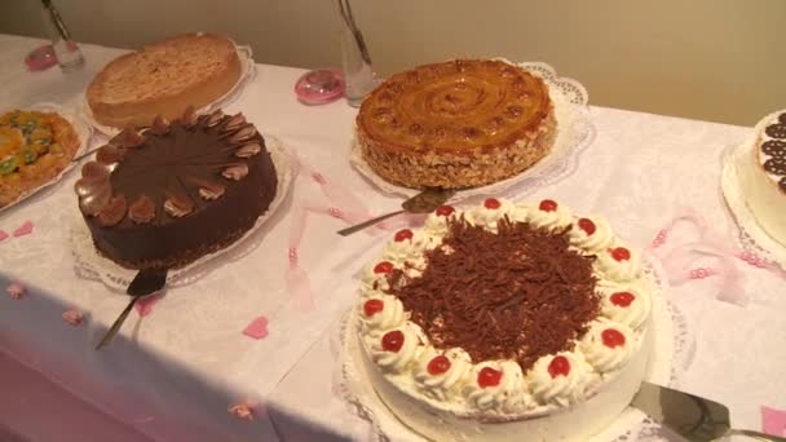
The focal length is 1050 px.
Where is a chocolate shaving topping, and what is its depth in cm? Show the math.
Location: (502, 294)
Endpoints: (391, 288), (597, 296)
Apparent size = √((597 − 391)² + (296 − 288)²) = 206 px
Actual size ≈ 20.5 cm
Depth = focal length × actual size ÷ apparent size = 1050 × 20.5 ÷ 206 = 104.5 cm
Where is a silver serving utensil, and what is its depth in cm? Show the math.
Location: (410, 207)
Endpoints: (339, 234), (454, 190)
Apparent size = √((454 − 339)² + (234 − 190)²) = 123 px
Actual size ≈ 14.8 cm
Depth = focal length × actual size ÷ apparent size = 1050 × 14.8 ÷ 123 = 126.3 cm
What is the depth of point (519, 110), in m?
1.28
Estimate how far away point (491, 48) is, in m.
1.59
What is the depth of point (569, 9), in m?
1.47
